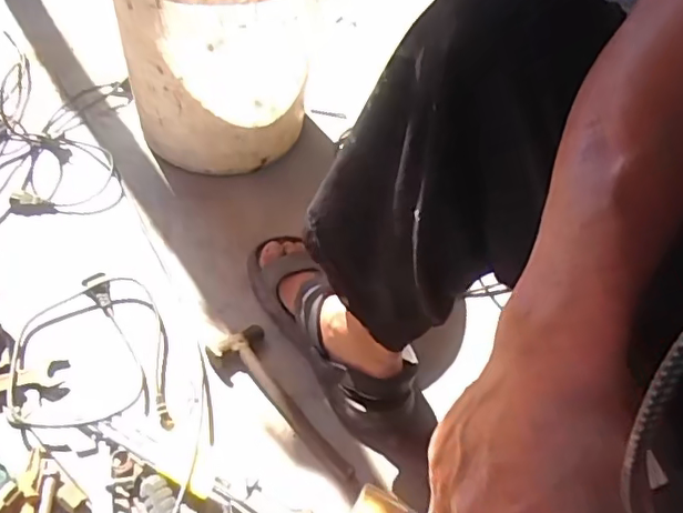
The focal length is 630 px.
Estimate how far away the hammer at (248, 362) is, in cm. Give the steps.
Edge pixels: (244, 328), (351, 492)
True size parallel to the image plane ≈ 22.3 cm
Apparent size = √((351 − 244)² + (492 − 328)²) = 196 px
Distance = focal length × true size ÷ apparent size = 630 × 22.3 ÷ 196 = 71.7 cm
